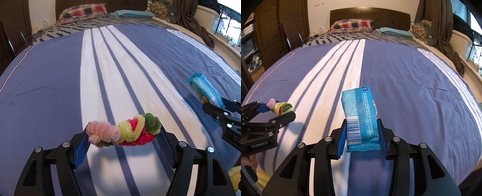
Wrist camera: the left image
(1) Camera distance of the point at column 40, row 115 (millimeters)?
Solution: 164 millimeters
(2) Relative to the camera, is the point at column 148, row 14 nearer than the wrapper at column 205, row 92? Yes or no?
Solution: no
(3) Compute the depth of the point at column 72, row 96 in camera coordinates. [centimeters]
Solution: 19.8 centimeters
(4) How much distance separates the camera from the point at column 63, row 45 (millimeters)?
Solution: 400 millimeters
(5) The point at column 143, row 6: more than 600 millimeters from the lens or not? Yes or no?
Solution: yes
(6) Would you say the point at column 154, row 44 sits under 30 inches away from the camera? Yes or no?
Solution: yes
